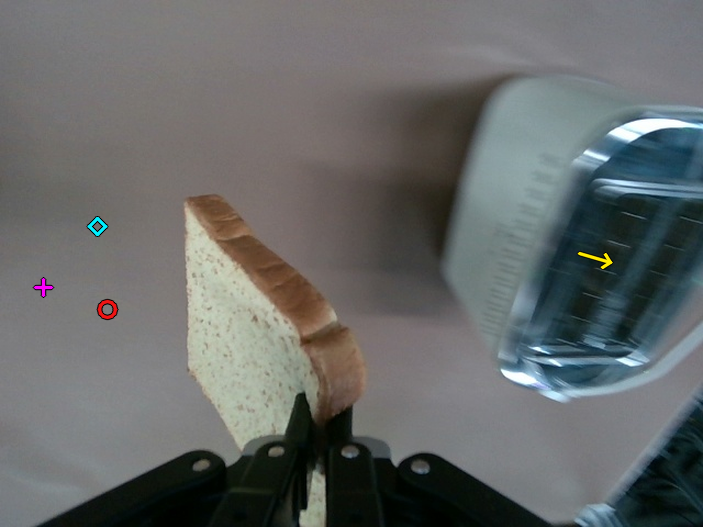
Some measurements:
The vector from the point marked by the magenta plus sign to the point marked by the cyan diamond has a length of 10.1 centimeters.
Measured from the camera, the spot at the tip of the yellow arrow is 32.9 centimeters away.
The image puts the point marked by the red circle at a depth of 48.0 centimeters.
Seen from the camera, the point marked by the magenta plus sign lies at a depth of 45.4 centimeters.
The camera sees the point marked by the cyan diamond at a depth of 42.8 centimeters.
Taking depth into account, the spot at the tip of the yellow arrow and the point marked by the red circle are 50.7 centimeters apart.
